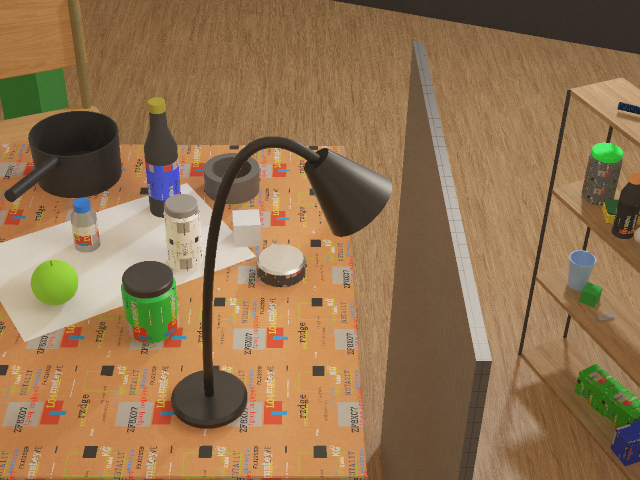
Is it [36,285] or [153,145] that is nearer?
[36,285]

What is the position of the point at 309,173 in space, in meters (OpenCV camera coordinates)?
(-0.013, -0.082, 1.263)

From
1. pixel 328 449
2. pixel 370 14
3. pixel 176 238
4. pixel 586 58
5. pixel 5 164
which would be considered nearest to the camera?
pixel 328 449

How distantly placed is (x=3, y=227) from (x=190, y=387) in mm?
570

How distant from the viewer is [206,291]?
1395 millimetres

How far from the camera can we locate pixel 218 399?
1.518 m

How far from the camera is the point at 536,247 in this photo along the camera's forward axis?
11.111 feet

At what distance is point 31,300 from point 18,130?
145.0 cm

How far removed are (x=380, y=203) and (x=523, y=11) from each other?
357.4cm

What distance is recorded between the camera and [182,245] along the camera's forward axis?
5.711 ft

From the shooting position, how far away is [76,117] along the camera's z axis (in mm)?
2035

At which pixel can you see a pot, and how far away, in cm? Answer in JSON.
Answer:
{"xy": [77, 169], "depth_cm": 191.6}

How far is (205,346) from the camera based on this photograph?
145.8cm

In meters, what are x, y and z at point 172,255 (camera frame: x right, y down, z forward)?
(-0.254, 0.027, 1.761)

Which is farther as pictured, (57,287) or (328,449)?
(57,287)

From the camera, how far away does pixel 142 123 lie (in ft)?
13.031

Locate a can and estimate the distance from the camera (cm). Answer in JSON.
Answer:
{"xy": [281, 266], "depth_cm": 174.4}

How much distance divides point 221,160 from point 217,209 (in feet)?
2.260

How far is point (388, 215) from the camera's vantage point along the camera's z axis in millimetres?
3515
